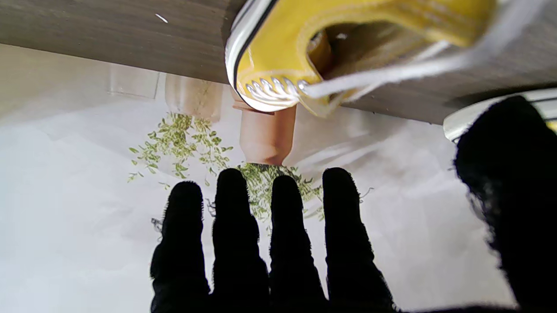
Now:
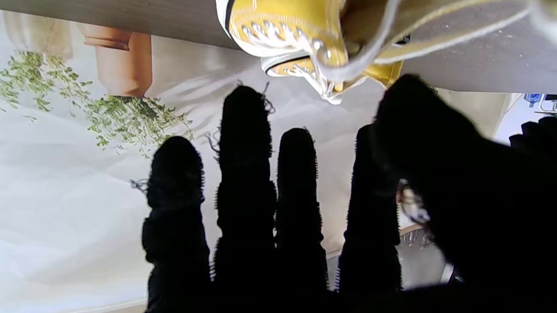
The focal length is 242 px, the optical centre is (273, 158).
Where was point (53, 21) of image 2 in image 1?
[208, 84]
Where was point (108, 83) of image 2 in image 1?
[248, 149]
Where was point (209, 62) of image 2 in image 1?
[352, 127]
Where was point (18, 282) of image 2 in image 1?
out of view
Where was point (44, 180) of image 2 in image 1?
hidden
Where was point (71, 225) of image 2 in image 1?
out of view
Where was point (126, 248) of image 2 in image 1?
out of view
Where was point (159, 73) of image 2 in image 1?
[299, 139]
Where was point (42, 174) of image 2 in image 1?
hidden
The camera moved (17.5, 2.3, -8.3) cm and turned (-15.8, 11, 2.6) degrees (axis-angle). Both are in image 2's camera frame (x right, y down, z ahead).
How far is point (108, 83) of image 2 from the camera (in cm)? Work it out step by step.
Same point in image 1: (248, 149)
Lens distortion: small
Corrected for the turn = (248, 149) rotated by (15.8, -11, -2.6) degrees = (195, 80)
Parallax in x = 195 − 108 = 87 px
Pixels from centre = 195 − 273 = -78 px
Depth = (focal length × move right − pixels from centre × move ahead) / parallax = (242 × 17.5 − (-78) × (-8.3)) / 87 = (4235 − 647.4) / 87 = 3587.6 / 87 = 41.2 cm
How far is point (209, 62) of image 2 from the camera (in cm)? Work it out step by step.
Same point in image 1: (352, 127)
Lens distortion: small
Corrected for the turn = (352, 127) rotated by (15.8, -11, -2.6) degrees = (304, 55)
Parallax in x = 304 − 209 = 95 px
Pixels from centre = 304 − 273 = 31 px
Depth = (focal length × move right − pixels from centre × move ahead) / parallax = (242 × 17.5 − 31 × (-8.3)) / 95 = (4235 − (-257.3)) / 95 = 4492.3 / 95 = 47.3 cm
